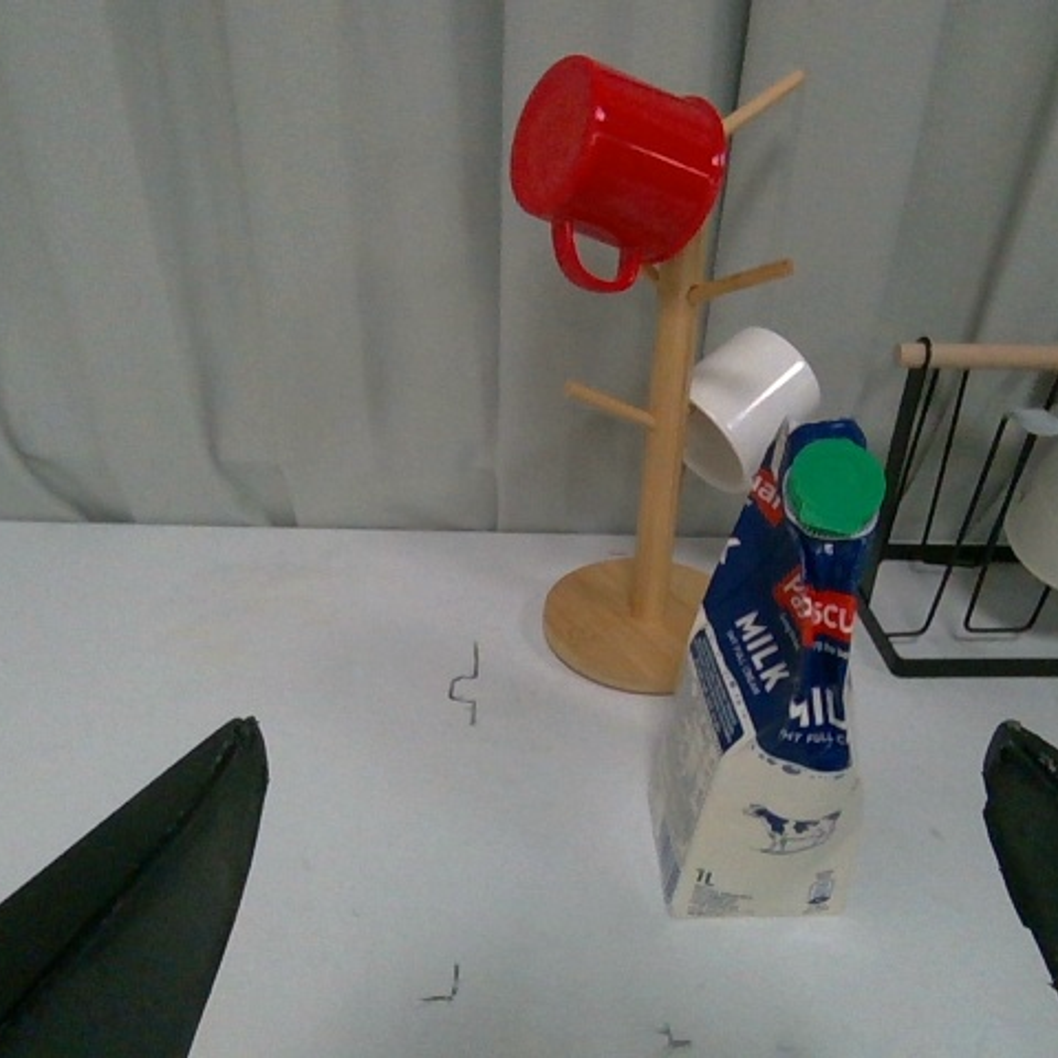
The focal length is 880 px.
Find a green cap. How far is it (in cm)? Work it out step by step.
Position in the image: (834, 486)
Edge pixels: (785, 488), (884, 488)
Span in pixels = 884 - 785 = 99 px
Actual span ~ 3.1 cm
Distance from the camera = focal length * actual span / span in pixels = 880 * 3.1 / 99 = 27.6 cm
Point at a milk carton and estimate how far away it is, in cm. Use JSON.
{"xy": [757, 792], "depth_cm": 31.8}
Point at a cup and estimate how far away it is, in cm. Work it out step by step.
Position in the image: (613, 155)
Edge pixels: (512, 145), (707, 216)
Span in pixels = sqrt((707 - 512)**2 + (216 - 145)**2) = 208 px
Actual span ~ 9.1 cm
Distance from the camera = focal length * actual span / span in pixels = 880 * 9.1 / 208 = 38.5 cm
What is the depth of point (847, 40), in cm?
43.6
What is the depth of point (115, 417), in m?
0.573
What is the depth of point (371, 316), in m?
0.528
